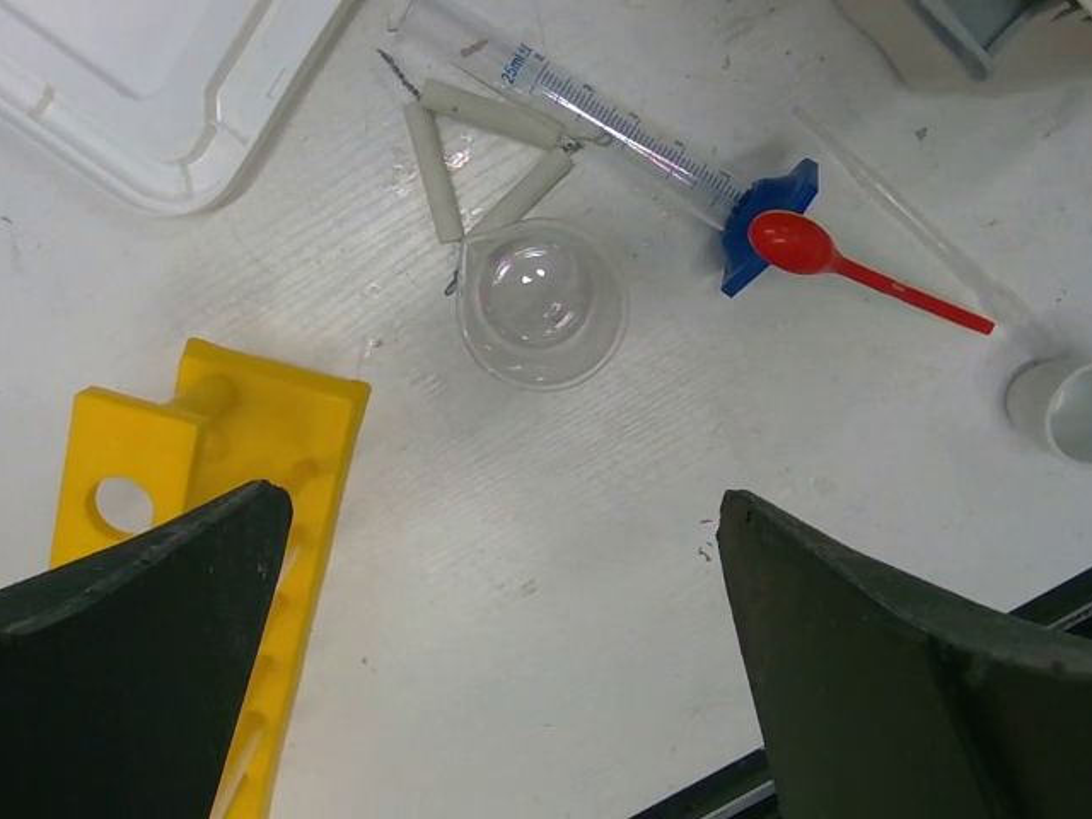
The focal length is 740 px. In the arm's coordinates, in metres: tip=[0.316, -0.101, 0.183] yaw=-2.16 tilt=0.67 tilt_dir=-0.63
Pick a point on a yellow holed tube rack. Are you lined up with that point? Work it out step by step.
Yellow holed tube rack: pixel (260, 418)
Where the gripper would land if lowered straight down: (503, 370)
Error right in the image ≈ -0.103 m
Error up in the image ≈ -0.019 m
Image right, in the arm's axes = (cos(yaw), sin(yaw)) = (cos(-2.16), sin(-2.16)) = (-0.556, -0.831)
Image up, in the arm's axes = (-sin(yaw), cos(yaw)) = (0.831, -0.556)
Move = error right × image right + error up × image up = -0.103 × (-0.556, -0.831) + (-0.019) × (0.831, -0.556) = (0.041, 0.096) m
New position = tip + move = (0.316, -0.101) + (0.041, 0.096) = (0.357, -0.005) m
Length of the move = √(0.041² + 0.096²) = 0.104 m
Lined up (within 0.02 m)? 0.104 ≥ 0.02, so no
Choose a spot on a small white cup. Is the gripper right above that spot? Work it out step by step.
Small white cup: pixel (1079, 400)
Where the gripper would land if lowered straight down: (503, 370)
Error right in the image ≈ 0.244 m
Error up in the image ≈ -0.009 m
Image right, in the arm's axes = (cos(yaw), sin(yaw)) = (cos(-2.16), sin(-2.16)) = (-0.556, -0.831)
Image up, in the arm's axes = (-sin(yaw), cos(yaw)) = (0.831, -0.556)
Move = error right × image right + error up × image up = 0.244 × (-0.556, -0.831) + (-0.009) × (0.831, -0.556) = (-0.143, -0.198) m
New position = tip + move = (0.316, -0.101) + (-0.143, -0.198) = (0.173, -0.299) m
Length of the move = √((-0.143)² + (-0.198)²) = 0.244 m
Lined up (within 0.02 m)? 0.244 ≥ 0.02, so no
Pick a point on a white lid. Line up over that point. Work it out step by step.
White lid: pixel (139, 84)
Where the gripper would land if lowered straight down: (503, 370)
Error right in the image ≈ -0.143 m
Error up in the image ≈ 0.114 m
Image right, in the arm's axes = (cos(yaw), sin(yaw)) = (cos(-2.16), sin(-2.16)) = (-0.556, -0.831)
Image up, in the arm's axes = (-sin(yaw), cos(yaw)) = (0.831, -0.556)
Move = error right × image right + error up × image up = -0.143 × (-0.556, -0.831) + 0.114 × (0.831, -0.556) = (0.174, 0.055) m
New position = tip + move = (0.316, -0.101) + (0.174, 0.055) = (0.490, -0.046) m
Length of the move = √(0.174² + 0.055²) = 0.182 m
Lined up to begin with (within 0.02 m)? 0.182 ≥ 0.02, so no
